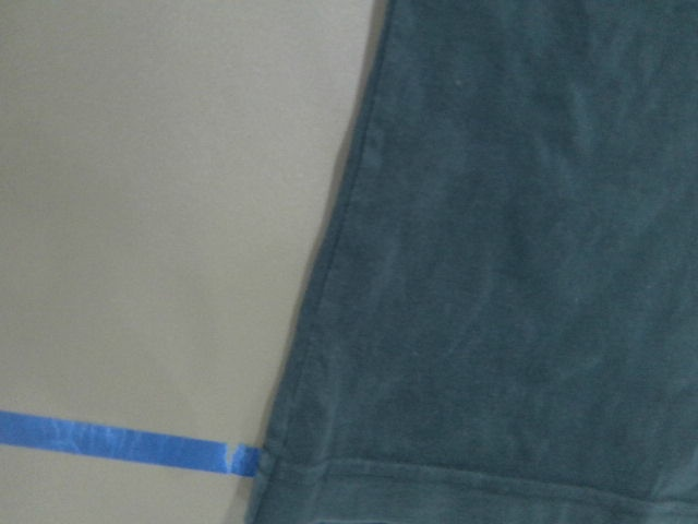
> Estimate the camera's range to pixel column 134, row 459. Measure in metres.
0.154
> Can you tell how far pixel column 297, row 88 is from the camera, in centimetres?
15.2
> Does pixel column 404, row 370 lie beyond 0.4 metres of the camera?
No
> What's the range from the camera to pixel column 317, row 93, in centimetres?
15.3
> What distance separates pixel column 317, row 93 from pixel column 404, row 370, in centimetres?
9.3
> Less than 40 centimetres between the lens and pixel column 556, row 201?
Yes
